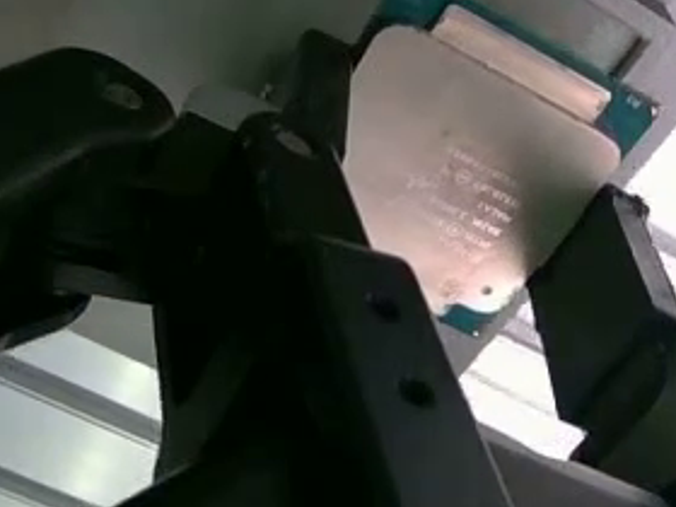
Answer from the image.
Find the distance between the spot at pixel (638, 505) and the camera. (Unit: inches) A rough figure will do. 4 inches
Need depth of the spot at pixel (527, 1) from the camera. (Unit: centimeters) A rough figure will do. 16 centimeters
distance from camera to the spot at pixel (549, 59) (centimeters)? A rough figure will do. 13 centimeters
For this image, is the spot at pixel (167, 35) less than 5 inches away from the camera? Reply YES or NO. NO
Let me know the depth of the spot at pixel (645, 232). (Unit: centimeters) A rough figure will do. 14 centimeters
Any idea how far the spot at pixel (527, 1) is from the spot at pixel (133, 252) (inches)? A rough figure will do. 4 inches
